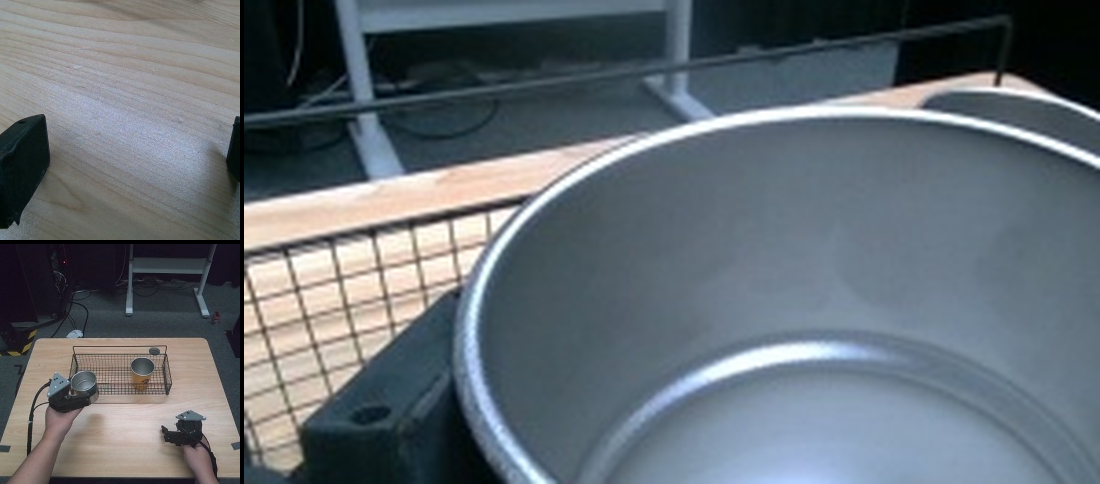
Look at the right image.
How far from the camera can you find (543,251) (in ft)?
0.283

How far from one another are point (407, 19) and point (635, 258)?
5.791ft

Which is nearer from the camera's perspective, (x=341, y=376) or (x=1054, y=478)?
(x=1054, y=478)

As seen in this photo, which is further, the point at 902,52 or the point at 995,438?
the point at 902,52

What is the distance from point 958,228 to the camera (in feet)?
0.324

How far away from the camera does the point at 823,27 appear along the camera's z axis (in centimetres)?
249.1

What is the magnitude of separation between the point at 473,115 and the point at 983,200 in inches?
76.22

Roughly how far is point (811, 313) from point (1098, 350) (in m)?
0.040

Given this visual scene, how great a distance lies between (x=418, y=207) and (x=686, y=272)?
0.356 metres

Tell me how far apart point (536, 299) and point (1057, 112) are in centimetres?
28.2

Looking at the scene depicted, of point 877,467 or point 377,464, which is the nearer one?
point 377,464

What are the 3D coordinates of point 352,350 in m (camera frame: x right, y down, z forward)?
(-0.128, 0.044, 0.337)

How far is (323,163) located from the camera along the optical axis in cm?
175.4

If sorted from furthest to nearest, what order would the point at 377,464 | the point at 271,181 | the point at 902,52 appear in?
the point at 271,181 → the point at 902,52 → the point at 377,464

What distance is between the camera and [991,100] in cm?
31.3

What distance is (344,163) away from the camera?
175.8 cm

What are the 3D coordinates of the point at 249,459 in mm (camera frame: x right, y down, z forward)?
(-143, 75, 285)

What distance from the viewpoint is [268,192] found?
1.649 meters

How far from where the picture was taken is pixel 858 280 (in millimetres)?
111

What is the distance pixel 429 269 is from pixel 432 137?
1.530 metres

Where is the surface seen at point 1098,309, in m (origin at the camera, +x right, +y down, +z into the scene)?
(0.050, 0.008, 0.088)

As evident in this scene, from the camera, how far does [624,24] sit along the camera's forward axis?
2280 millimetres

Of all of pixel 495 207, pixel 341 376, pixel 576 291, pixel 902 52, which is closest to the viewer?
pixel 576 291
